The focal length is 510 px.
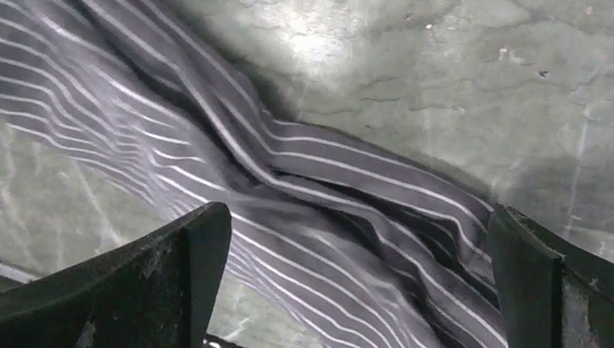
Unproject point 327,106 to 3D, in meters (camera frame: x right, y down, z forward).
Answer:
(0.007, -0.021, 0.158)

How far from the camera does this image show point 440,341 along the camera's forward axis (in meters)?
0.178

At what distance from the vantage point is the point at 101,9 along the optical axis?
16.5cm

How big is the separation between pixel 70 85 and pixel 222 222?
80 mm

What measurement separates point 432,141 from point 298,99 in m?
0.045

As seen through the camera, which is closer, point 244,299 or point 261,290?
point 261,290

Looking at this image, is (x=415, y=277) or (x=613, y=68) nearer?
(x=613, y=68)

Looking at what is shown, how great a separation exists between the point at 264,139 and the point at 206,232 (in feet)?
0.138

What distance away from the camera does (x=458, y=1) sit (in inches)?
4.73

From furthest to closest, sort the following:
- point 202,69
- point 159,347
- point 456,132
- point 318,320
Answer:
point 318,320
point 202,69
point 456,132
point 159,347

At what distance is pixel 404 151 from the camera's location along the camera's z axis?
0.155 metres

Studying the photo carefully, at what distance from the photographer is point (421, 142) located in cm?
15.0

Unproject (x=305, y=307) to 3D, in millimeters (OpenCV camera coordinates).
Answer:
(0, 49, 190)

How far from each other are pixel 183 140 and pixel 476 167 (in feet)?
0.316

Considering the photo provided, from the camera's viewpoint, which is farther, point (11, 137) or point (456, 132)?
point (11, 137)

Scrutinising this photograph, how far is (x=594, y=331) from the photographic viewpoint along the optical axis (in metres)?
0.073

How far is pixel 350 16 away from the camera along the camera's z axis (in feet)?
0.448

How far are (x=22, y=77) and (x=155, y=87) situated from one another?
0.056 meters

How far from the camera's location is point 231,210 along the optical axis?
0.179 meters

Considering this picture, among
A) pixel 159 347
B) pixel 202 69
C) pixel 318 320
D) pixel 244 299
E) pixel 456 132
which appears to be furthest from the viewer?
pixel 244 299

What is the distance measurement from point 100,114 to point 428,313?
13.5 cm

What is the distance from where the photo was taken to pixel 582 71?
0.378 feet

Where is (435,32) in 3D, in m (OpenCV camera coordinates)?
(0.034, -0.037, 0.128)
